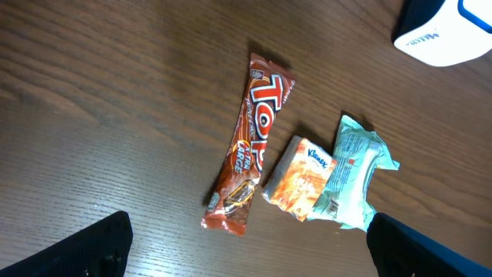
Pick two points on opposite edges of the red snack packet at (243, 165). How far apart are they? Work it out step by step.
Physical span ≈ 17.0 cm
Endpoints: (224, 229), (274, 63)
Span in pixels = √((274 - 224)² + (229 - 63)²) = 173 px
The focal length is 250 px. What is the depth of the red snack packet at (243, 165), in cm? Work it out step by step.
Depth = focal length · physical span / span in pixels = 250 · 17.0 / 173 = 24.6 cm
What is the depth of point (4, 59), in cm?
19.4
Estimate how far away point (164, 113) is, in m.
0.234
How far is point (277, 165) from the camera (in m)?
0.267
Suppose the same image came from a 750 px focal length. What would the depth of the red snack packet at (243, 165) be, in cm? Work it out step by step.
Depth = focal length · physical span / span in pixels = 750 · 17.0 / 173 = 73.7 cm
